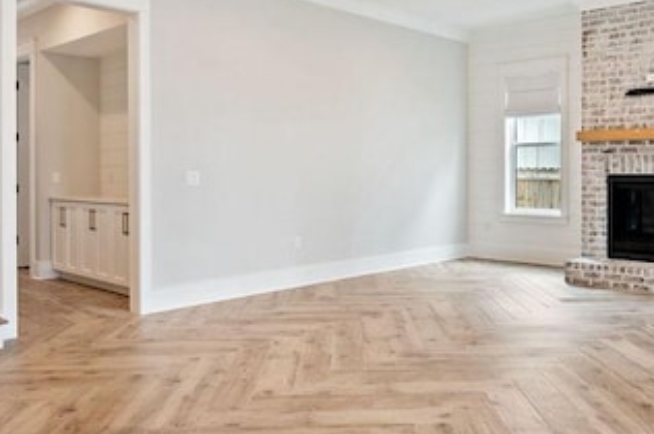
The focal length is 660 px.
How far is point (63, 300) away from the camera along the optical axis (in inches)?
236

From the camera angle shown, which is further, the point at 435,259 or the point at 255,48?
the point at 435,259

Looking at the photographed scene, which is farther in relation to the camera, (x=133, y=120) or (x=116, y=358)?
(x=133, y=120)

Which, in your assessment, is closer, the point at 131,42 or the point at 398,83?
the point at 131,42

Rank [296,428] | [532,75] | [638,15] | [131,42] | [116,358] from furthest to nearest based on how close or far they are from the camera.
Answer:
[532,75]
[638,15]
[131,42]
[116,358]
[296,428]

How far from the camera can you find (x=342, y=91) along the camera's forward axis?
6.75m

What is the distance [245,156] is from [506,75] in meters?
3.73

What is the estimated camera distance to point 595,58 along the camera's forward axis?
663 cm

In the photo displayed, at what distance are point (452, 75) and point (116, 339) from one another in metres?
5.29

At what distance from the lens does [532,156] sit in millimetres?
7762

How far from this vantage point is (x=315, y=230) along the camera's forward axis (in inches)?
259

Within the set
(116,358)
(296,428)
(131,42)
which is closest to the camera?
(296,428)

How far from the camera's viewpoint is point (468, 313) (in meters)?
5.17

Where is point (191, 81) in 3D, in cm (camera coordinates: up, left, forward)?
(114, 111, 552)

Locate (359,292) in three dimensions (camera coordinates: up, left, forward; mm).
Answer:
(-686, -313, 6078)

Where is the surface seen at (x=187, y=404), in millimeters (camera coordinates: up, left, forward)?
(-905, 668, 3307)

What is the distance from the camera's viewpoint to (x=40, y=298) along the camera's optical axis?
6104mm

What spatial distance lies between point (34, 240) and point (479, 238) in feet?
16.9

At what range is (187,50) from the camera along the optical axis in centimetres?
548

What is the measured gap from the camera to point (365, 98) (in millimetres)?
6981

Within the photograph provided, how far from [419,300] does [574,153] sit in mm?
2929

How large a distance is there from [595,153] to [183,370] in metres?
4.82

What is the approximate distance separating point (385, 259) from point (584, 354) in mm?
3455
